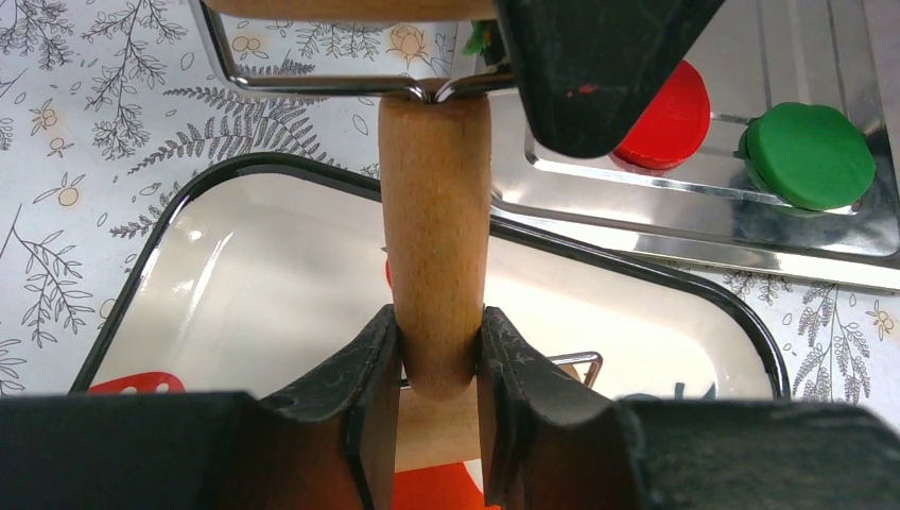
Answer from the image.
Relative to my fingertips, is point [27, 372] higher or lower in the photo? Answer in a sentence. Point [27, 372] is lower in the photo.
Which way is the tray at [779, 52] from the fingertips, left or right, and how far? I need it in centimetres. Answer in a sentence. The left/right gap between the gripper fingers and the tray at [779, 52] measures 18.7 centimetres to the right.
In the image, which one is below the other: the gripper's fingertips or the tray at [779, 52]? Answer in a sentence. The gripper's fingertips appear below the tray at [779, 52] in the image.
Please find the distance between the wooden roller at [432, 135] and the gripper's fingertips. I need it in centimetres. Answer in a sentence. The gap from the gripper tips to the wooden roller at [432, 135] is around 7.6 centimetres.
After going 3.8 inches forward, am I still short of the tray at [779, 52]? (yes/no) yes
